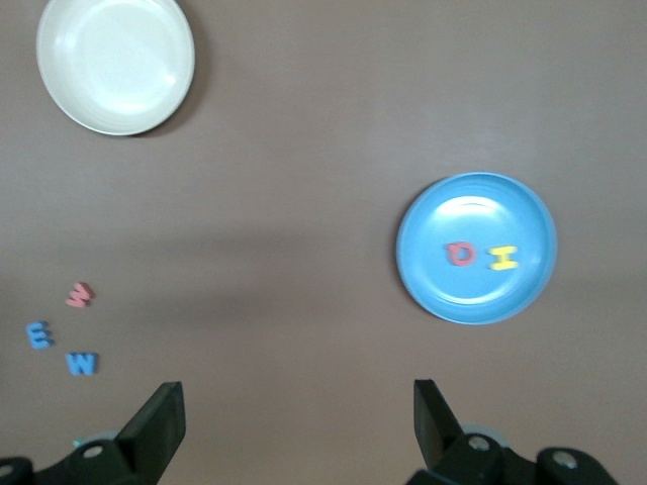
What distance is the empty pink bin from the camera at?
I'd need a view that shows the empty pink bin, and this one doesn't.
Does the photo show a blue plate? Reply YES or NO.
YES.
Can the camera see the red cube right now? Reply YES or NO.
NO.
